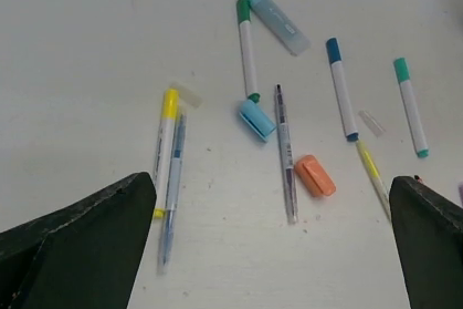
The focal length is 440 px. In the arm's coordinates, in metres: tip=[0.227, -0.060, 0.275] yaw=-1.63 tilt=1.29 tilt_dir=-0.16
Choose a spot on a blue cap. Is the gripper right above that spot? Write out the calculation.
Blue cap: at (255, 119)
Spot straight below the gripper: (180, 261)
Offset right in the picture ≈ 0.057 m
Offset up in the picture ≈ 0.136 m
Picture right, in the arm's axes = (cos(yaw), sin(yaw)) = (cos(-1.63), sin(-1.63)) = (-0.059, -0.998)
Picture up, in the arm's axes = (-sin(yaw), cos(yaw)) = (0.998, -0.059)
Move = offset right × picture right + offset up × picture up = 0.057 × (-0.059, -0.998) + 0.136 × (0.998, -0.059) = (0.132, -0.065) m
Target = tip + move = (0.227, -0.060) + (0.132, -0.065) = (0.359, -0.125) m
Distance to move = √(0.132² + (-0.065)²) = 0.147 m
Lined up (within 0.02 m)? 0.147 ≥ 0.02, so no
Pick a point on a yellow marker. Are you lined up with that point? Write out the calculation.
Yellow marker: at (165, 142)
Spot straight below the gripper: (180, 261)
Offset right in the picture ≈ -0.025 m
Offset up in the picture ≈ 0.104 m
Picture right, in the arm's axes = (cos(yaw), sin(yaw)) = (cos(-1.63), sin(-1.63)) = (-0.059, -0.998)
Picture up, in the arm's axes = (-sin(yaw), cos(yaw)) = (0.998, -0.059)
Move = offset right × picture right + offset up × picture up = -0.025 × (-0.059, -0.998) + 0.104 × (0.998, -0.059) = (0.105, 0.019) m
Target = tip + move = (0.227, -0.060) + (0.105, 0.019) = (0.332, -0.041) m
Distance to move = √(0.105² + 0.019²) = 0.107 m
Lined up (within 0.02 m)? 0.107 ≥ 0.02, so no
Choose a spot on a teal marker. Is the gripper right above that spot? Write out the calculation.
Teal marker: at (273, 17)
Spot straight below the gripper: (180, 261)
Offset right in the picture ≈ 0.072 m
Offset up in the picture ≈ 0.261 m
Picture right, in the arm's axes = (cos(yaw), sin(yaw)) = (cos(-1.63), sin(-1.63)) = (-0.059, -0.998)
Picture up, in the arm's axes = (-sin(yaw), cos(yaw)) = (0.998, -0.059)
Move = offset right × picture right + offset up × picture up = 0.072 × (-0.059, -0.998) + 0.261 × (0.998, -0.059) = (0.256, -0.087) m
Target = tip + move = (0.227, -0.060) + (0.256, -0.087) = (0.483, -0.147) m
Distance to move = √(0.256² + (-0.087)²) = 0.270 m
Lined up (within 0.02 m)? 0.270 ≥ 0.02, so no
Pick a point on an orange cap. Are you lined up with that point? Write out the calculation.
Orange cap: at (317, 181)
Spot straight below the gripper: (180, 261)
Offset right in the picture ≈ 0.122 m
Offset up in the picture ≈ 0.080 m
Picture right, in the arm's axes = (cos(yaw), sin(yaw)) = (cos(-1.63), sin(-1.63)) = (-0.059, -0.998)
Picture up, in the arm's axes = (-sin(yaw), cos(yaw)) = (0.998, -0.059)
Move = offset right × picture right + offset up × picture up = 0.122 × (-0.059, -0.998) + 0.080 × (0.998, -0.059) = (0.073, -0.126) m
Target = tip + move = (0.227, -0.060) + (0.073, -0.126) = (0.300, -0.186) m
Distance to move = √(0.073² + (-0.126)²) = 0.146 m
Lined up (within 0.02 m)? 0.146 ≥ 0.02, so no
